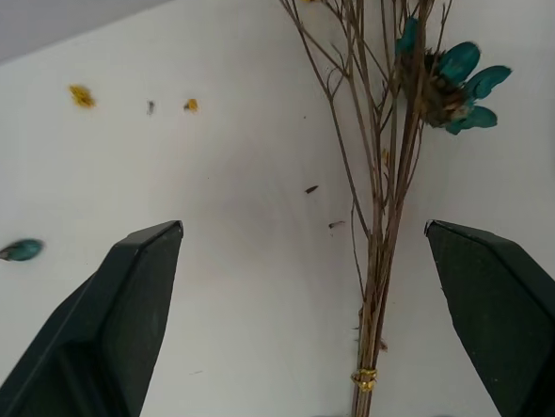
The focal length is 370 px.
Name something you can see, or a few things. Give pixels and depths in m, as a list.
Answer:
- thin brown stems (381,262): 0.158 m

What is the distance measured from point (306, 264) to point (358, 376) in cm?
5.1

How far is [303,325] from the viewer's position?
0.163 m

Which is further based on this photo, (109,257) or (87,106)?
(87,106)

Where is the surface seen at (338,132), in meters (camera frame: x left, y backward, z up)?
(-0.029, -0.176, 0.036)

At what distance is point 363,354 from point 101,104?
0.181 m

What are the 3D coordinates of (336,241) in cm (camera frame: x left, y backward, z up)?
(-2.6, -16.7, -1.5)

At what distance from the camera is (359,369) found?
0.507ft

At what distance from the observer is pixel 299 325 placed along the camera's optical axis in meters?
0.164

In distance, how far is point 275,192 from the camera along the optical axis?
17.7cm

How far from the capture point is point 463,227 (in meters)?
0.095

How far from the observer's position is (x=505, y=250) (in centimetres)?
7.7

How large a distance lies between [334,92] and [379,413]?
0.472 ft

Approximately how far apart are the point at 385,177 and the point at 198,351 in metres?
0.115

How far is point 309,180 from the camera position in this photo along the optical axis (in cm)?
17.5

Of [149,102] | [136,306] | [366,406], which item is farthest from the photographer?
[149,102]

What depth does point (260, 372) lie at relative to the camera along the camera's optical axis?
0.162 metres

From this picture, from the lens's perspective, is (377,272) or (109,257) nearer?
(109,257)
